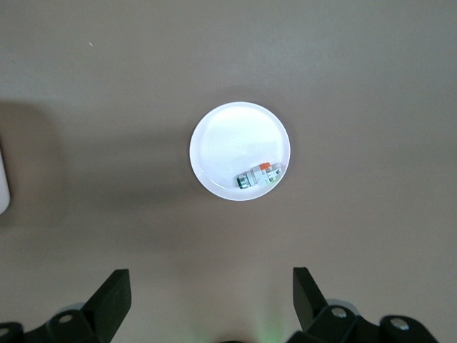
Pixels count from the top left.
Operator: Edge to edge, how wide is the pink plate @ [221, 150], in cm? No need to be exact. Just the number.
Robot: 19
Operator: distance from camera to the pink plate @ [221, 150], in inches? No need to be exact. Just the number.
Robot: 21
